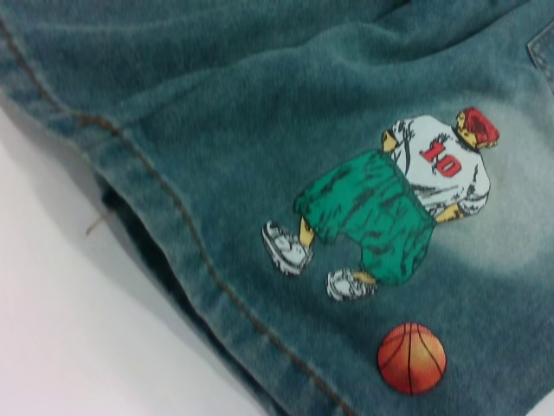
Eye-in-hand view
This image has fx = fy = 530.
Input: pixel (346, 230) further than 42 cm from cam
(yes/no)
Output: No
Input: The embroidered basketball located at (413, 357) or pixel (181, 402): which one is farther away from the camera?
Output: The embroidered basketball located at (413, 357)
Input: Report the point-to-point distance between pixel (112, 109) and the embroidered basketball located at (413, 357). (in centimeters)
Output: Approximately 15 cm
Input: closer to camera: pixel (99, 360) or pixel (450, 396)?
Output: Pixel (99, 360)
Input: distance from camera to pixel (16, 254)? (in centimeters)
Output: Approximately 18 cm
